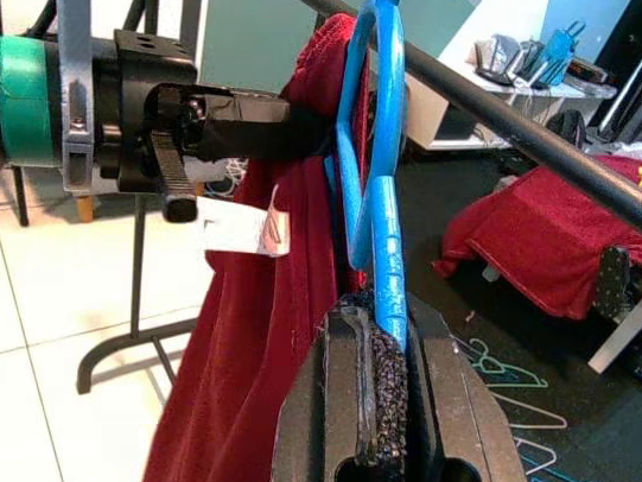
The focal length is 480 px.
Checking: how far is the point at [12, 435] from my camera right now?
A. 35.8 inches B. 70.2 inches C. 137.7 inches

A.

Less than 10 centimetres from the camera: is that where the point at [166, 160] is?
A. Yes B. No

B.

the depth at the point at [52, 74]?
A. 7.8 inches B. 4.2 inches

A.

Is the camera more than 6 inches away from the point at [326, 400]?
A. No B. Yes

A.

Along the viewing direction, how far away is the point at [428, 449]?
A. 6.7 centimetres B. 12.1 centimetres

A.

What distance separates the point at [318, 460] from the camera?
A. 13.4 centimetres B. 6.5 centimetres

B.

